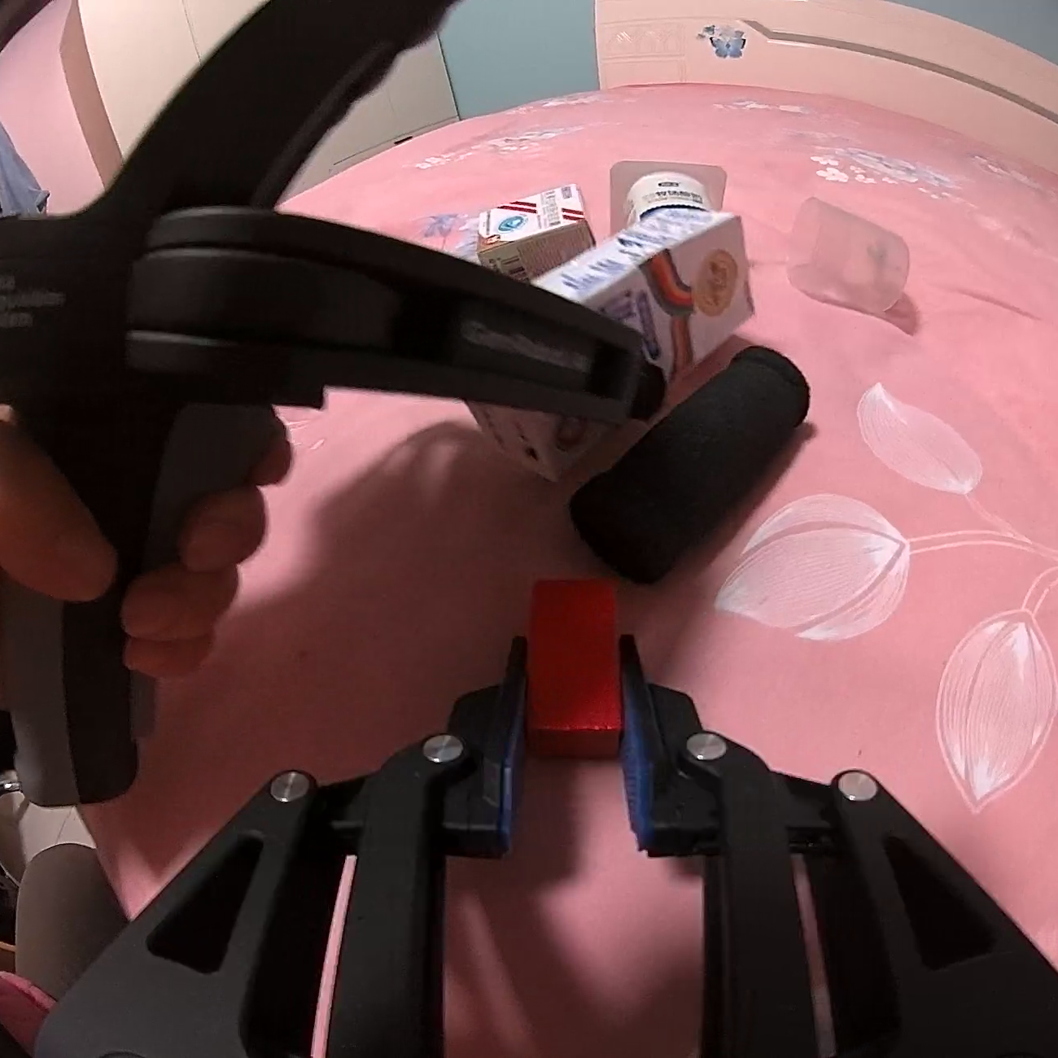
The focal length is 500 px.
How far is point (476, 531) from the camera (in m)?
0.151
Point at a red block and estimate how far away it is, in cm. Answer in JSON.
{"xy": [575, 667], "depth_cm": 10.4}
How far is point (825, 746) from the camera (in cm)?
9.5
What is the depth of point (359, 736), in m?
0.114
